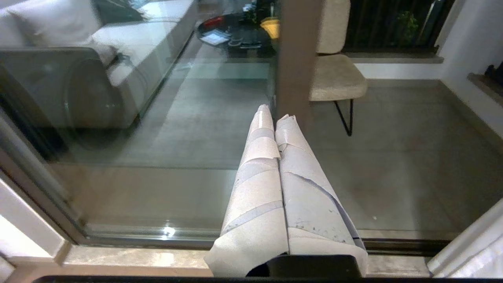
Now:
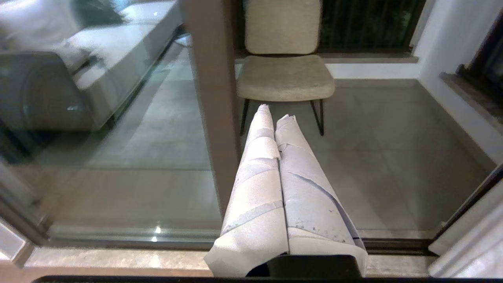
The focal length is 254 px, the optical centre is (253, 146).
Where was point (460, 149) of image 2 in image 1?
[490, 150]
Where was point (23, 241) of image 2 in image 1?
[63, 239]
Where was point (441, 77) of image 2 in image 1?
[469, 78]
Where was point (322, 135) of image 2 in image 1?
[349, 135]
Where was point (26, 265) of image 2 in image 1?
[65, 263]
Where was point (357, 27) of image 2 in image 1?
[382, 27]
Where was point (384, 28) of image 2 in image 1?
[409, 28]
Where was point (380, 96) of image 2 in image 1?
[403, 96]
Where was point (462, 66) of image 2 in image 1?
[491, 67]
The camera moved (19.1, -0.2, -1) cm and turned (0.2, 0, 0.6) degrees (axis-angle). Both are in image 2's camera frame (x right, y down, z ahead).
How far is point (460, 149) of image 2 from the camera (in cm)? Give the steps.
Same point in image 1: (490, 150)
Lens distortion: small
Without the rotation = (490, 150) rotated by (-0.2, 0, -0.6) degrees = (490, 148)
Disparity in x = 490 - 460 = 30 px
Pixels from centre = 490 - 253 = 237 px
Depth = (focal length · move right - pixels from centre · move ahead) / disparity = (254 · 19.1 - 237 · (-1)) / 30 = (4851.4 - (-237)) / 30 = 5088.4 / 30 = 169.6 cm
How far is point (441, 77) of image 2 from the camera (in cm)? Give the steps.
Same point in image 1: (469, 78)
Lens distortion: small
Without the rotation = (469, 78) rotated by (-0.2, 0, -0.6) degrees = (468, 77)
Disparity in x = 468 - 441 = 27 px
Pixels from centre = 468 - 253 = 215 px
Depth = (focal length · move right - pixels from centre · move ahead) / disparity = (254 · 19.1 - 215 · (-1)) / 27 = (4851.4 - (-215)) / 27 = 5066.4 / 27 = 187.6 cm
